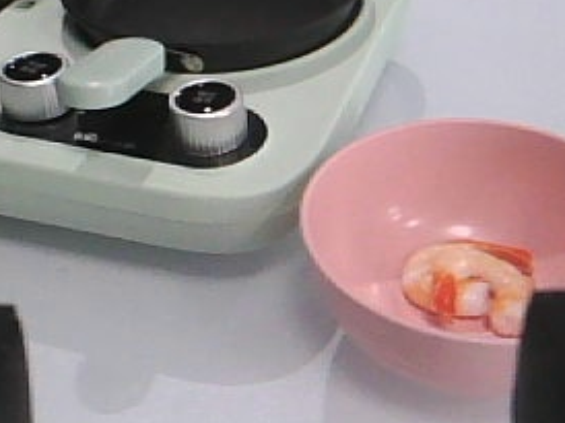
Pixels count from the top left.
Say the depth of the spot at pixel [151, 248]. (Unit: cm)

The depth is 47.0 cm.

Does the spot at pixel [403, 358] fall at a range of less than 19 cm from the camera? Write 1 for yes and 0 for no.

0

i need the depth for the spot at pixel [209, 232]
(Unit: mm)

Somewhere near 415 mm.

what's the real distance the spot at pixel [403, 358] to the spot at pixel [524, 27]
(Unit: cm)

Somewhere around 33.3 cm.

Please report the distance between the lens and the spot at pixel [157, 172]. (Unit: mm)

About 415 mm.

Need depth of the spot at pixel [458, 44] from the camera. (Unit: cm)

About 61.4 cm from the camera.

